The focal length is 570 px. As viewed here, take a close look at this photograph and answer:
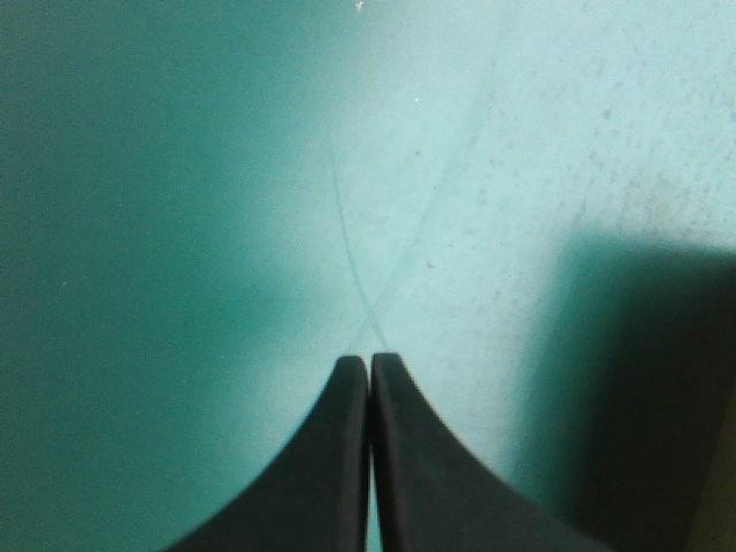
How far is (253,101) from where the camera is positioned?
239 millimetres

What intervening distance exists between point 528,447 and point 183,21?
0.242 meters

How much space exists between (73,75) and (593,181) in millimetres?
232

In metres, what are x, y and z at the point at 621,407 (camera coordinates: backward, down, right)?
(-0.279, 0.078, 0.126)

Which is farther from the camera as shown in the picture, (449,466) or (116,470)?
(116,470)

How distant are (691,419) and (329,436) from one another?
0.271 metres

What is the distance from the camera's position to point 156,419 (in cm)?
23.3

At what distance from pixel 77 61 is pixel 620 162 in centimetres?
24.4

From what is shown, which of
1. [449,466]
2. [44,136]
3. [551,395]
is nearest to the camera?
[449,466]

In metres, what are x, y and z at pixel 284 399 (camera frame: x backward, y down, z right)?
(-0.244, 0.065, -0.034)

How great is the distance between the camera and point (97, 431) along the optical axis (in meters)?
0.228

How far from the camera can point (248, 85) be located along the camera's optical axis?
0.239m

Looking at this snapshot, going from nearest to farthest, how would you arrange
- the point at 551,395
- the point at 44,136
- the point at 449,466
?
1. the point at 449,466
2. the point at 44,136
3. the point at 551,395

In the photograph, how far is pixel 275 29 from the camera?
0.791 ft

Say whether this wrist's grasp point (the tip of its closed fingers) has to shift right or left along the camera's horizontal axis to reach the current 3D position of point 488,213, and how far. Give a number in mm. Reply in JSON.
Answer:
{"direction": "right", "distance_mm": 56}

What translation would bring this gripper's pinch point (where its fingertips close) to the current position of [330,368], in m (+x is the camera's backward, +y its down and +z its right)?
(-0.127, 0.021, -0.016)

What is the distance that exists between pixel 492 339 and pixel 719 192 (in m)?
0.142

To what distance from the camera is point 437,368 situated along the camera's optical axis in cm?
25.8

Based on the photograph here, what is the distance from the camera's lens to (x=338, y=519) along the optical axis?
0.064 m

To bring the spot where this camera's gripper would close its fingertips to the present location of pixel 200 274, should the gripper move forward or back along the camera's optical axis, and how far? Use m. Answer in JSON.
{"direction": "forward", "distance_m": 0.115}

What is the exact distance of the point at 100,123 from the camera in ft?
0.743

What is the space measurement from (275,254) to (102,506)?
0.396 feet

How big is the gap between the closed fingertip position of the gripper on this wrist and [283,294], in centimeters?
12.8

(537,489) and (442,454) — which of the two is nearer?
(442,454)

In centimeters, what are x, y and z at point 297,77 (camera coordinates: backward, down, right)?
(-24.3, -7.3, -2.8)

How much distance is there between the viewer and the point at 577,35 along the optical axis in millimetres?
272

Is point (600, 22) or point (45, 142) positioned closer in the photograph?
point (45, 142)
